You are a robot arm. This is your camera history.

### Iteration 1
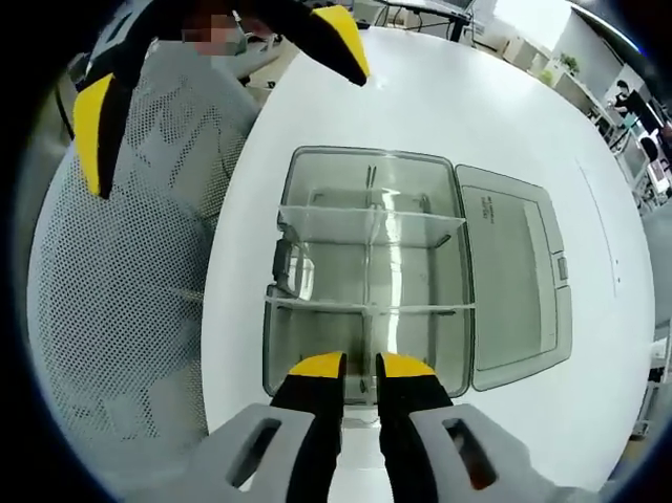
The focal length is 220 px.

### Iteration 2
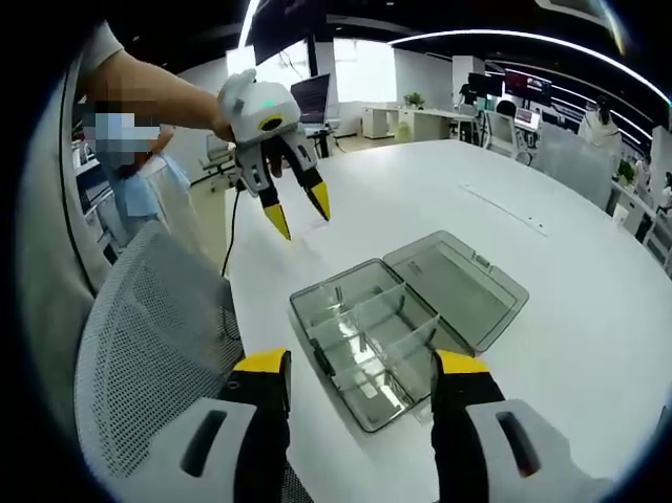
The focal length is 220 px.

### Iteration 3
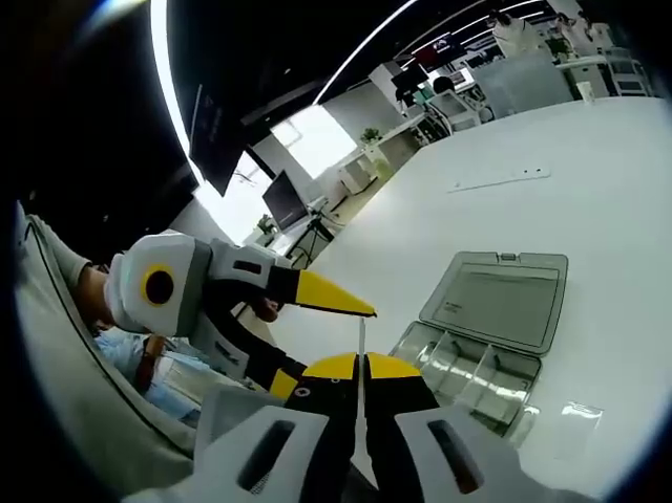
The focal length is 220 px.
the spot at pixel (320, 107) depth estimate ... 455 cm
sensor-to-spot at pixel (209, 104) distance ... 54 cm
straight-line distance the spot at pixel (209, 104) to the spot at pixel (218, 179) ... 46 cm
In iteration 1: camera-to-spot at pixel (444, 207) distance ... 16 cm
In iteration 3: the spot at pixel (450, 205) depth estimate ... 49 cm
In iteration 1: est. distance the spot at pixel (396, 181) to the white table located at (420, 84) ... 23 cm
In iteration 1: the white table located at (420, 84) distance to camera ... 25 cm
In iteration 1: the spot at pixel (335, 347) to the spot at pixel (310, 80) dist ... 35 cm
